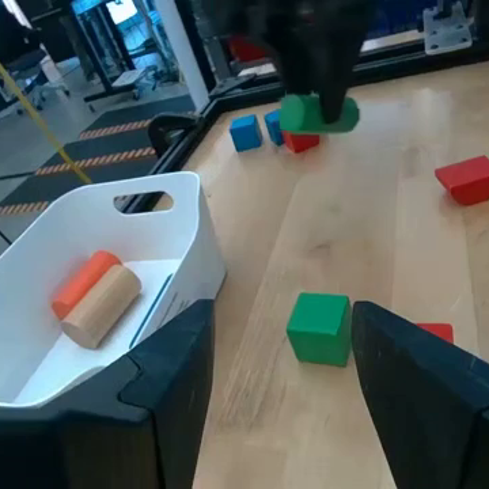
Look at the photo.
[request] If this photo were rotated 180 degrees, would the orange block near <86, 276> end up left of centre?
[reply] No
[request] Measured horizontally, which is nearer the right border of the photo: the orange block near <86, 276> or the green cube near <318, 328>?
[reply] The green cube
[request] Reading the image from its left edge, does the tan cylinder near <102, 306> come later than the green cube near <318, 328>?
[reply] No
